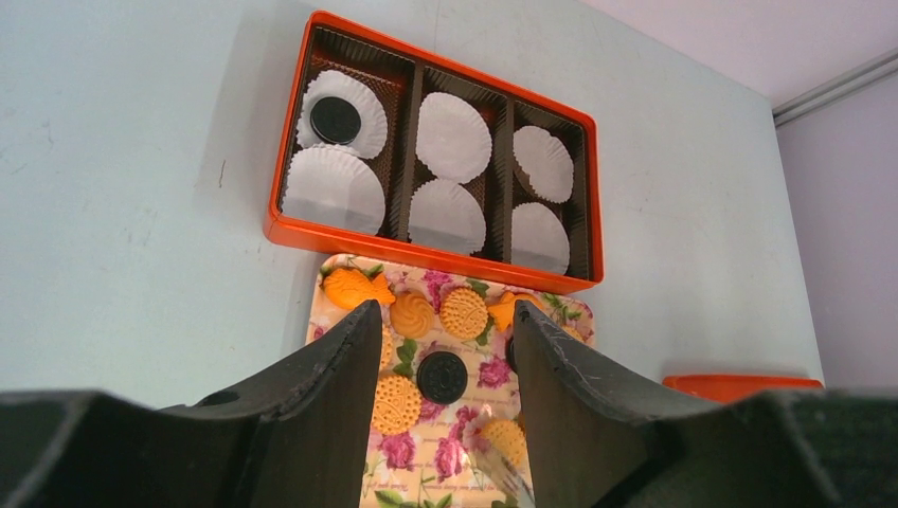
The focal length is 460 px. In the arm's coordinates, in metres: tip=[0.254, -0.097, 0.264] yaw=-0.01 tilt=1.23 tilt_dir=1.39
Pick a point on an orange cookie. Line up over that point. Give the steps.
Orange cookie: at (463, 311)
Spot straight below the gripper: (309, 364)
Offset right in the picture ≈ 0.133 m
Offset up in the picture ≈ 0.052 m
Picture right, in the arm's axes = (cos(yaw), sin(yaw)) = (cos(-0.01), sin(-0.01)) = (1.000, -0.010)
Picture up, in the arm's axes = (-sin(yaw), cos(yaw)) = (0.010, 1.000)
Move = offset right * picture right + offset up * picture up = 0.133 * (1.000, -0.010) + 0.052 * (0.010, 1.000) = (0.134, 0.051) m
Target = tip + move = (0.254, -0.097) + (0.134, 0.051) = (0.388, -0.046) m
Length of the move = sqrt(0.134^2 + 0.051^2) = 0.143 m
Lined up before moving (within 0.02 m)? 0.143 >= 0.02, so no
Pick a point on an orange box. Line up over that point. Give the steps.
Orange box: at (441, 74)
Spot straight below the gripper: (309, 364)
Offset right in the picture ≈ 0.094 m
Offset up in the picture ≈ 0.282 m
Picture right, in the arm's axes = (cos(yaw), sin(yaw)) = (cos(-0.01), sin(-0.01)) = (1.000, -0.010)
Picture up, in the arm's axes = (-sin(yaw), cos(yaw)) = (0.010, 1.000)
Move = offset right * picture right + offset up * picture up = 0.094 * (1.000, -0.010) + 0.282 * (0.010, 1.000) = (0.097, 0.281) m
Target = tip + move = (0.254, -0.097) + (0.097, 0.281) = (0.351, 0.184) m
Length of the move = sqrt(0.097^2 + 0.281^2) = 0.297 m
Lined up before moving (within 0.02 m)? 0.297 >= 0.02, so no
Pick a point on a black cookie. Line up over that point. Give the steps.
Black cookie: at (441, 375)
Spot straight below the gripper: (309, 364)
Offset right in the picture ≈ 0.110 m
Offset up in the picture ≈ -0.006 m
Picture right, in the arm's axes = (cos(yaw), sin(yaw)) = (cos(-0.01), sin(-0.01)) = (1.000, -0.010)
Picture up, in the arm's axes = (-sin(yaw), cos(yaw)) = (0.010, 1.000)
Move = offset right * picture right + offset up * picture up = 0.110 * (1.000, -0.010) + (-0.006) * (0.010, 1.000) = (0.110, -0.007) m
Target = tip + move = (0.254, -0.097) + (0.110, -0.007) = (0.364, -0.104) m
Length of the move = sqrt(0.110^2 + (-0.007)^2) = 0.110 m
Lined up before moving (within 0.02 m)? 0.110 >= 0.02, so no
